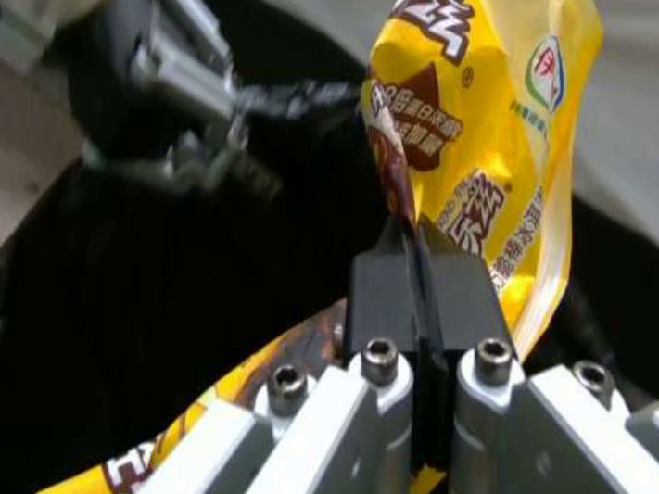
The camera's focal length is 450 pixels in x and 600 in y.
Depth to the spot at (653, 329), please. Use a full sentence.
From where the picture was taken, the spot at (653, 329) is about 45.0 centimeters away.
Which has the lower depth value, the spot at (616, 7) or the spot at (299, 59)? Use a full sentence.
Of the spot at (616, 7) and the spot at (299, 59), the camera is closer to the spot at (616, 7).
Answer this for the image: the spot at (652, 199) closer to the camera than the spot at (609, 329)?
yes
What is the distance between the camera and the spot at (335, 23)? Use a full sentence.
Along the camera's viewing axis, the spot at (335, 23) is 46.1 centimeters out.
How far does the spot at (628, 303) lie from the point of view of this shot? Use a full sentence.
As far as I can tell, the spot at (628, 303) is 45.0 centimeters from the camera.
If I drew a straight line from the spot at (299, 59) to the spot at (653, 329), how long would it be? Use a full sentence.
Between the spot at (299, 59) and the spot at (653, 329), the distance is 44.8 centimeters.
